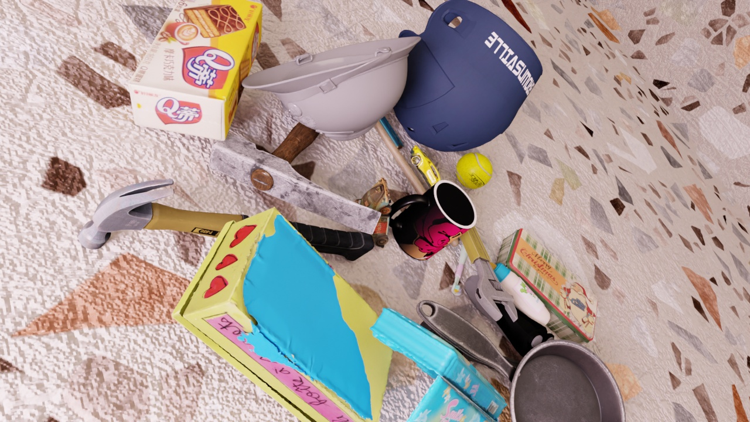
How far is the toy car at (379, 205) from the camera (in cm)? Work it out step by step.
Edge pixels: (383, 178), (382, 247)
True size across the line of sight: about 9.5 cm
Size in pixels = sqrt((383 - 382)^2 + (247 - 178)^2) = 69 px
Focal length: about 540 px
Depth = focal length * true size / size in pixels = 540 * 9.5 / 69 = 74.3 cm
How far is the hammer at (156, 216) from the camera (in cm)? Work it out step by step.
Edge pixels: (86, 223), (373, 236)
True size across the line of sight: about 32.0 cm
Size in pixels = sqrt((373 - 86)^2 + (236 - 223)^2) = 287 px
Depth = focal length * true size / size in pixels = 540 * 32.0 / 287 = 60.2 cm
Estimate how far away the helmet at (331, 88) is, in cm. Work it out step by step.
Edge pixels: (242, 82), (415, 44)
True size across the line of sight: about 24.0 cm
Size in pixels = sqrt((415 - 242)^2 + (82 - 44)^2) = 177 px
Depth = focal length * true size / size in pixels = 540 * 24.0 / 177 = 73.2 cm
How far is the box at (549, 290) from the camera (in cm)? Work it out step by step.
Edge pixels: (503, 239), (593, 335)
True size across the line of sight: about 23.0 cm
Size in pixels = sqrt((593 - 503)^2 + (335 - 239)^2) = 132 px
Depth = focal length * true size / size in pixels = 540 * 23.0 / 132 = 94.1 cm
